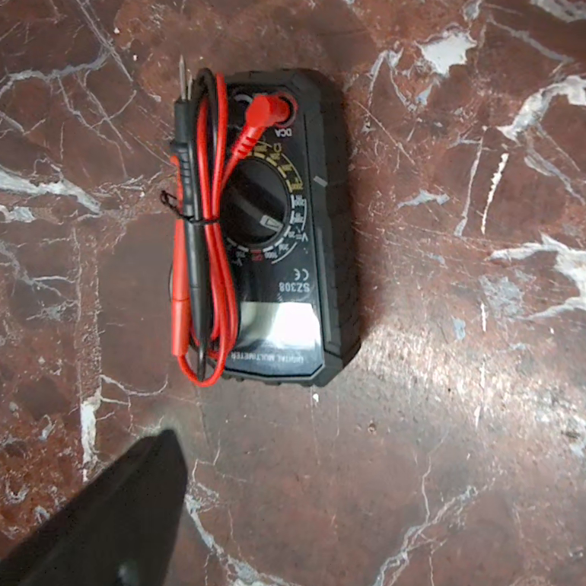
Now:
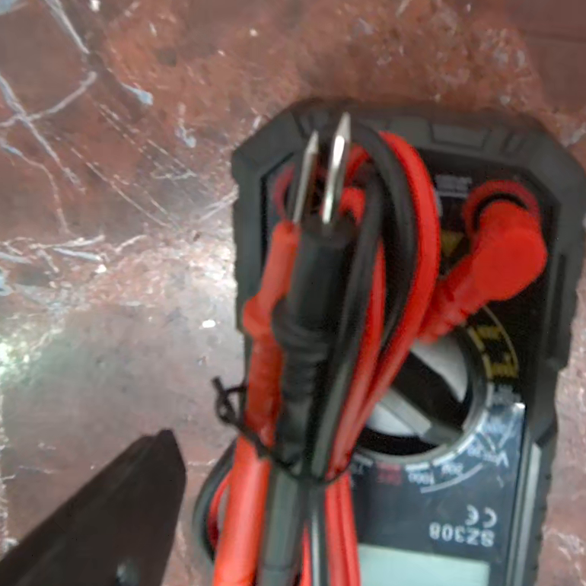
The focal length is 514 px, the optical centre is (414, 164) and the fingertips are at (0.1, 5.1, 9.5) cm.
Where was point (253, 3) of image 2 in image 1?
[199, 43]
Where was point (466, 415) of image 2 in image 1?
[285, 215]
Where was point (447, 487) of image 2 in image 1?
[283, 258]
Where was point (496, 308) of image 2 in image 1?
[286, 153]
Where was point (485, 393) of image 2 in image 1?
[290, 201]
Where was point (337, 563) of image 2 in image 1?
[217, 269]
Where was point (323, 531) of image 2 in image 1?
[207, 250]
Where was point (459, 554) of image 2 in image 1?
[295, 299]
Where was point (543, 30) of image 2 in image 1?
[326, 31]
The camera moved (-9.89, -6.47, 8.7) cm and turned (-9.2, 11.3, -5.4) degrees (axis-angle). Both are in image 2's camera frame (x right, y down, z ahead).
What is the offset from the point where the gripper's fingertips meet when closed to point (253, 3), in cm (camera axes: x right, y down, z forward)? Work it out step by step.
In image 1: (199, 43)
Lens distortion: small
Corrected for the turn = (199, 43) rotated by (9.2, -11.3, 5.4) degrees = (69, -98)
Disparity in x = 69 − 253 = -184 px
Pixels from centre = 69 − 414 = -345 px
Depth = (focal length × move right − pixels from centre × move ahead) ÷ disparity = (514 × (-9.89) − (-345) × 8.7) ÷ (-184) = (-5083.46 − (-3001.5)) ÷ (-184) = -2081.96 ÷ (-184) = 11.3 cm
Right of the camera ≈ -3.5 cm
Down from the camera ≈ -3.3 cm
Offset = (right, down, depth) − fingertips = (-3.5, -3.3, 11.3) − (0.1, 5.1, 9.5) = (-3.6, -8.4, 1.8) cm
Between the fingers? no
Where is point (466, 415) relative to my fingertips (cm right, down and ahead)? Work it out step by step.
In image 1: (285, 215)
Lens distortion: small
Corrected for the turn = (285, 215) rotated by (9.2, -11.3, 5.4) degrees = (170, 114)
Disparity in y = 114 − 415 = -301 px
Pixels from centre = 114 − 164 = -50 px
Depth = (focal length × move down − pixels from centre × move ahead) ÷ disparity = (514 × (-6.47) − (-50) × 8.7) ÷ (-301) = (-3325.58 − (-435)) ÷ (-301) = -2890.58 ÷ (-301) = 9.6 cm
Right of the camera ≈ 1.0 cm
Down from the camera ≈ 4.4 cm
Offset = (right, down, depth) − fingertips = (1.0, 4.4, 9.6) − (0.1, 5.1, 9.5) = (0.9, -0.7, 0.1) cm
Between the fingers? yes
